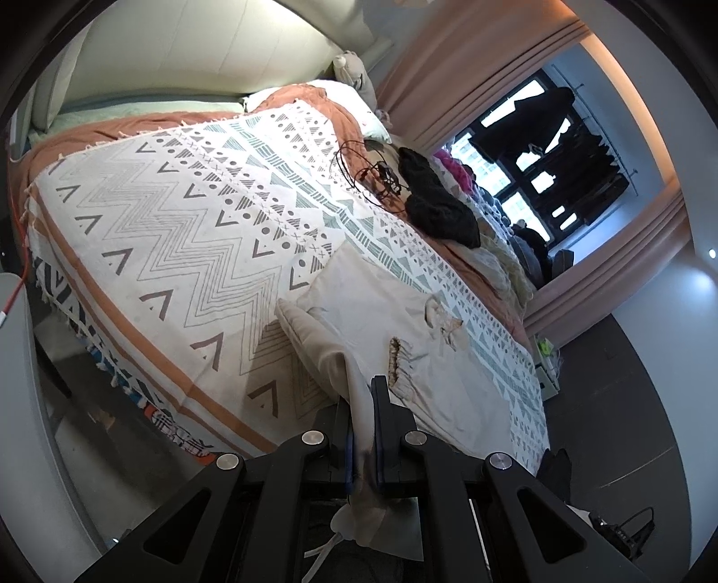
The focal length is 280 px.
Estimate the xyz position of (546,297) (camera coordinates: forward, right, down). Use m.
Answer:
(1.688, 1.370, -0.112)

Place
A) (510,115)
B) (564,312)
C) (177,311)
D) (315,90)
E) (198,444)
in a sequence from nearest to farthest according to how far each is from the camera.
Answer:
(198,444)
(177,311)
(315,90)
(510,115)
(564,312)

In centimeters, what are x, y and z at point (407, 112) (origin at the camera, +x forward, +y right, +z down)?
(136.1, 29.7, -123.5)

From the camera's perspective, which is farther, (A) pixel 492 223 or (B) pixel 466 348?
(A) pixel 492 223

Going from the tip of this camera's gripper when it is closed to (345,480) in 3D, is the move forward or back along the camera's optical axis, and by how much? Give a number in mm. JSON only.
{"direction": "back", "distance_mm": 64}

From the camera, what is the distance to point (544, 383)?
1672mm

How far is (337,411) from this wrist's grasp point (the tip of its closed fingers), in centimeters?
3.6

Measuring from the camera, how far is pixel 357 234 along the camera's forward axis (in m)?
0.684

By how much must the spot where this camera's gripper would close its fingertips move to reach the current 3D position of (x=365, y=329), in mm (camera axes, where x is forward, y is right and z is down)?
(337, 9, -5)

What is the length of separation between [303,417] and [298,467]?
0.246 meters

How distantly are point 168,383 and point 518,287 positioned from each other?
5.548 feet

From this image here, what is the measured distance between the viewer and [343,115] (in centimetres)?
84.4

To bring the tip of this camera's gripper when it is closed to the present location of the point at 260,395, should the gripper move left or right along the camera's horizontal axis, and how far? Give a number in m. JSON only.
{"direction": "left", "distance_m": 0.107}

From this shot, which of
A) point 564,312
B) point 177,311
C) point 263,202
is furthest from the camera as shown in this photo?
point 564,312

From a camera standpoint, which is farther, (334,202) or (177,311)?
(334,202)

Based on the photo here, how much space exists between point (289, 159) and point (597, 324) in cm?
253.3

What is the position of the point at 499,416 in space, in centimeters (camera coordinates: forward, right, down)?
(65.6, 38.7, 28.9)

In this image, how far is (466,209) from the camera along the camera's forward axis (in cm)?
122.2

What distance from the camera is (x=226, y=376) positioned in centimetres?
25.8

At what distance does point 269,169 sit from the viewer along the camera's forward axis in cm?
58.1

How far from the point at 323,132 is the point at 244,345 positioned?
79.1 cm

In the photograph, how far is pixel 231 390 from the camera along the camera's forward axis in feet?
0.836

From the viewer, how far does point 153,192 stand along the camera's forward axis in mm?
301

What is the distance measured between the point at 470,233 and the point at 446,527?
4.268 ft

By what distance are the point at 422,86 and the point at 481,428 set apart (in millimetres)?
1777

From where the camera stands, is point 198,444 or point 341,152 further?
point 341,152

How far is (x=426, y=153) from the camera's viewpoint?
1.474 m
